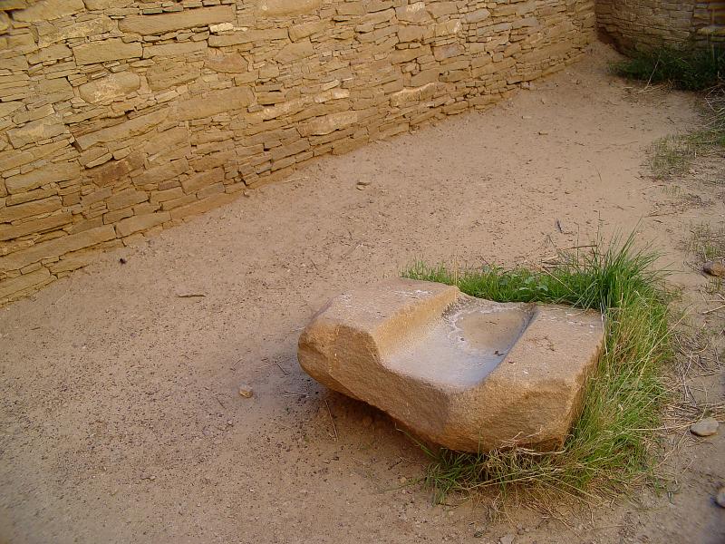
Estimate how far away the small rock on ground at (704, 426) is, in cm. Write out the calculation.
Edges: (690, 431), (718, 424)
Physical span ≈ 12.7 cm
Span in pixels = sqrt((718 - 690)^2 + (431 - 424)^2) = 29 px
Focal length ≈ 740 px
Distance from the camera = focal length * physical span / span in pixels = 740 * 12.7 / 29 = 324.1 cm
